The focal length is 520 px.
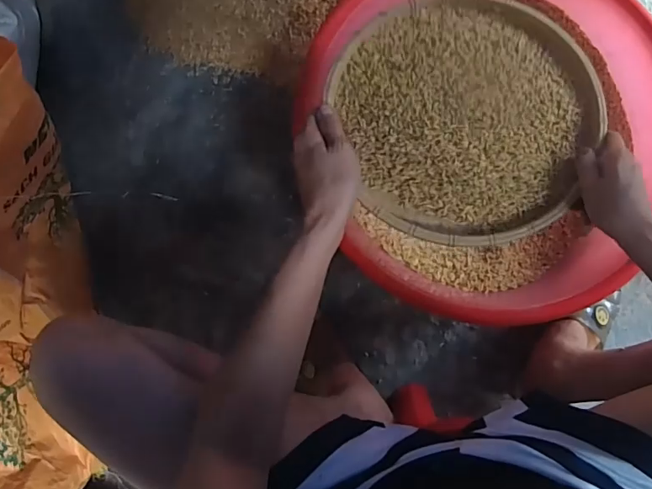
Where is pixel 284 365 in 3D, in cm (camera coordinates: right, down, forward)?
(-3.7, 9.8, 41.6)

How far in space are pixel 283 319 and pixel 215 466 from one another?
0.426 feet

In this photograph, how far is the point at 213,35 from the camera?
73.9cm

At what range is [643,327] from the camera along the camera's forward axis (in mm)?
613

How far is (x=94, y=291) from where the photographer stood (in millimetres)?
737

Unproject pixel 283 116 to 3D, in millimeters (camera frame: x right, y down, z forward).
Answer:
(-66, -182, 733)

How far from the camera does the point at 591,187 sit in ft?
1.294

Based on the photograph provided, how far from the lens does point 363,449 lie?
1.482 feet

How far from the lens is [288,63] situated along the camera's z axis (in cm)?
71.6

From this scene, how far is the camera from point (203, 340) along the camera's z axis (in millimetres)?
717

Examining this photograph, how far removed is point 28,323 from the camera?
1.988 ft

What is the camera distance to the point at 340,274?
2.234 feet

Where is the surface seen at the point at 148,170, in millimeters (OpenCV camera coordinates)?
(-276, -107, 754)
